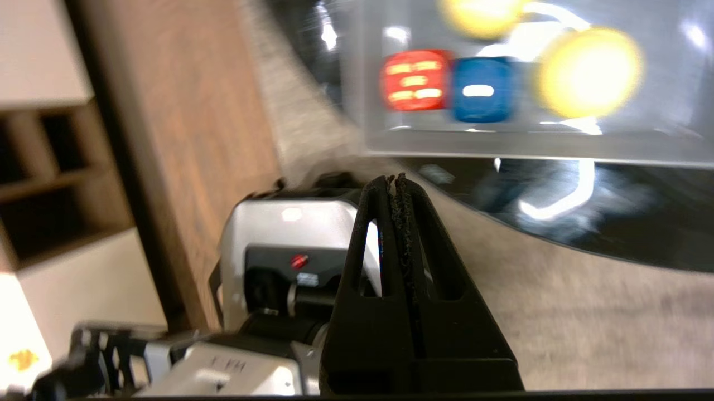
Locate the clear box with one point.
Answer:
(525, 146)

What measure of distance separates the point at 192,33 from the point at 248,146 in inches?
12.56

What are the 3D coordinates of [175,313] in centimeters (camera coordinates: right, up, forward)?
(-63.7, -39.9, 125.7)

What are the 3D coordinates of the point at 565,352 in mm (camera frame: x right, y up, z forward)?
(454, -339, 795)

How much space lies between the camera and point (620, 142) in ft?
0.93

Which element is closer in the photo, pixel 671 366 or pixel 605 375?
pixel 671 366

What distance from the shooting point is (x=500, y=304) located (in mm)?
820

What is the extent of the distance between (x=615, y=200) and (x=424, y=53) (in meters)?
0.20

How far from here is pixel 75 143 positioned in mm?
997

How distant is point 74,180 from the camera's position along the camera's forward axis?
0.95 m

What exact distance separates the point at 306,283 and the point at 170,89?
0.70 meters

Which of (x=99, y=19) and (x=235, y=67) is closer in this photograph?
(x=235, y=67)

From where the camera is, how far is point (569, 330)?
2.505 feet

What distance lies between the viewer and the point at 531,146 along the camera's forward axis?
300 millimetres

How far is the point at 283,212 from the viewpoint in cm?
67.3

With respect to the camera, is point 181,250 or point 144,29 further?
point 181,250

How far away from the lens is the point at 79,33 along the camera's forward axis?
1036 mm

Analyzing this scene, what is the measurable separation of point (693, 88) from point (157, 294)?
1.31 m
